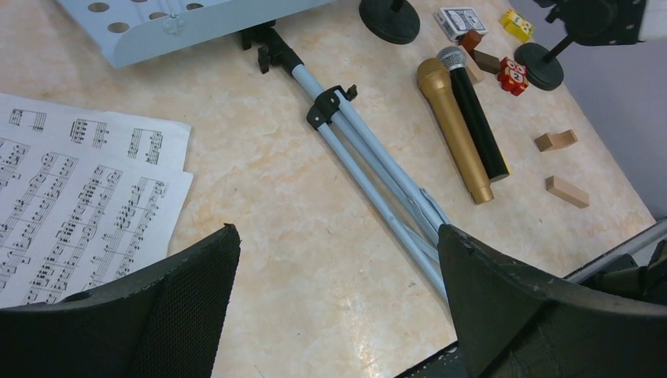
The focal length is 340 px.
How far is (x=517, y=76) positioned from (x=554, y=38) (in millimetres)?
241

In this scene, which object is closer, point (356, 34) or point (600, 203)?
point (356, 34)

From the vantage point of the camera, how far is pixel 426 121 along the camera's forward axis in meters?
0.521

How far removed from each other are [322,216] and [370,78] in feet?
0.791

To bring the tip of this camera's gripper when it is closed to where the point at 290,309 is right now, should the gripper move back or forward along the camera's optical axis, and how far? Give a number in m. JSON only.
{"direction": "forward", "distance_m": 0.196}

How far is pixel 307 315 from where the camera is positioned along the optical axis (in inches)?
13.72

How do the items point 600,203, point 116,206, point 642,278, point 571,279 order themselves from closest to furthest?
point 116,206 → point 642,278 → point 571,279 → point 600,203

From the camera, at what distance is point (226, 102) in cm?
41.5

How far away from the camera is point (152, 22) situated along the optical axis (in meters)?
0.306

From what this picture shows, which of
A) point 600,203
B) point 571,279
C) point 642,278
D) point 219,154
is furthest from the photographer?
point 600,203

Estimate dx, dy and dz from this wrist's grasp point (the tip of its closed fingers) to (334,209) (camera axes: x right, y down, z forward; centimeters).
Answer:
(-0.5, 0.5, 25.9)

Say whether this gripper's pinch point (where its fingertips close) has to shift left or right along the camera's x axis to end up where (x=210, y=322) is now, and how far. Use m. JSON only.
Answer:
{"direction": "left", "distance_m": 0.044}

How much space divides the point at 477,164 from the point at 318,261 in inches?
10.45

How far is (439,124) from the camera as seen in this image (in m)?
0.526

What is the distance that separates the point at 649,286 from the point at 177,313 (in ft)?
1.762

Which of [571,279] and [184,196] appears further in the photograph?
[571,279]

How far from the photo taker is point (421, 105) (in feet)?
1.742

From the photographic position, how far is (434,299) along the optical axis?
405 millimetres

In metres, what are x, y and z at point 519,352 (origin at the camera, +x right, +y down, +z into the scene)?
(0.044, 0.040, 0.082)

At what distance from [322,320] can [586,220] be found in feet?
1.576

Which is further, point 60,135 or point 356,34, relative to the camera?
point 356,34

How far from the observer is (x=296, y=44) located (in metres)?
0.493

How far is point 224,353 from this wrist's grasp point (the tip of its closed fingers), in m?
0.233

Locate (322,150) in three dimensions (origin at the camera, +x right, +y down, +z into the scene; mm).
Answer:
(-21, -50, 435)

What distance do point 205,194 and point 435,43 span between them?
0.482 m

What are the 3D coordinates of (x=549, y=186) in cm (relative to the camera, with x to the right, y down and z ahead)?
(34.4, -0.5, 55.1)

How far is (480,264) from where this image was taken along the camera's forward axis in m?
0.105
